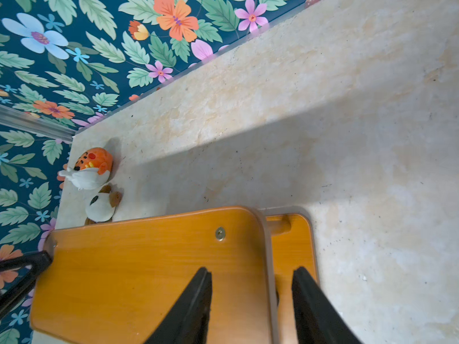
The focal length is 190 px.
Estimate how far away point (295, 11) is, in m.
0.332
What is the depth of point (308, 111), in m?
0.270
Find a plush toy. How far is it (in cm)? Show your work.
Location: (88, 176)
Opposite edges: (79, 157), (101, 185)
Apparent size = sqrt((101 - 79)**2 + (185 - 157)**2) = 36 px
True size ~ 7.6 cm
Distance from the camera = focal length * true size / apparent size = 190 * 7.6 / 36 = 40.1 cm
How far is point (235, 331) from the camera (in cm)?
10.6
